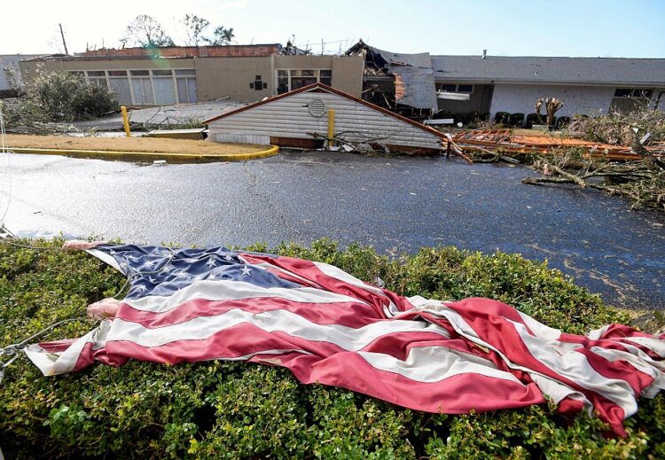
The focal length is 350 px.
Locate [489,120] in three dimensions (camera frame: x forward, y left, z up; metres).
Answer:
(23.72, -10.65, 7.44)

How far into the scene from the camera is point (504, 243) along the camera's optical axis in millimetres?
5441

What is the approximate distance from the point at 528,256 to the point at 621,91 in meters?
27.0

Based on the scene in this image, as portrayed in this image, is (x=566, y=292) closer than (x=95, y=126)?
Yes

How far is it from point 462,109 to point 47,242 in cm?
2599

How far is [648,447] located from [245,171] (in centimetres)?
899

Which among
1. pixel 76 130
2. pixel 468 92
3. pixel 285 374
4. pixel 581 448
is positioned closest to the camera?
pixel 581 448

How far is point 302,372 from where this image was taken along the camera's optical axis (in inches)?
93.4

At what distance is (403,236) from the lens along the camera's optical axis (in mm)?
5566

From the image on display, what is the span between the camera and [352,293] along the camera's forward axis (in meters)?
3.29

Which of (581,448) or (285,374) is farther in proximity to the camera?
(285,374)

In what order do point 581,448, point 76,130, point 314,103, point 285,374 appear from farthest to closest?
1. point 76,130
2. point 314,103
3. point 285,374
4. point 581,448

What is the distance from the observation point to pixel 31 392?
220cm

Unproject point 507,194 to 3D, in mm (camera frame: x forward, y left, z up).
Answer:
(8117, -4055, 821)

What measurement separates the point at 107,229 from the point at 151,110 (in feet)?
56.5

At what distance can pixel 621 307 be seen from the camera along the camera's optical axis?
3.82m

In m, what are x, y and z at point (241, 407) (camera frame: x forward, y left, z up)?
(2.13, 0.55, -1.08)

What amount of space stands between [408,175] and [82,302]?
797cm

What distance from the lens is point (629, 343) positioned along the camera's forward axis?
2.36m

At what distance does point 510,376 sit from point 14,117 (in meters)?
21.0

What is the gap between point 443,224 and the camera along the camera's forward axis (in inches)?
241

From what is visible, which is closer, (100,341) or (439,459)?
(439,459)

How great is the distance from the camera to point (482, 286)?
351cm
